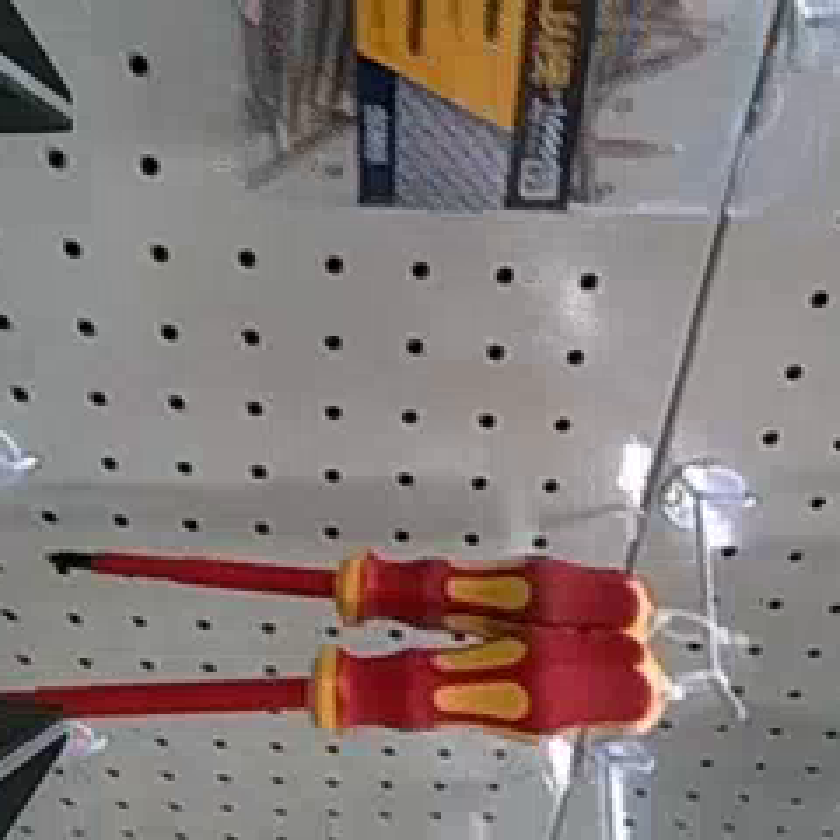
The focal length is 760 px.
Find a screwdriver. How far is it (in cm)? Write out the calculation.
Position in the image: (484, 600)
Edges: (350, 622), (352, 559)
Span in pixels = sqrt((352 - 350)^2 + (622 - 559)^2) = 63 px
Physical span: about 2.0 cm
Distance from the camera = focal length * physical span / span in pixels = 760 * 2.0 / 63 = 24.1 cm
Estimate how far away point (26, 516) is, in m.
0.31
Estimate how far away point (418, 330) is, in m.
0.27
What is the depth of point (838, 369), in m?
0.28
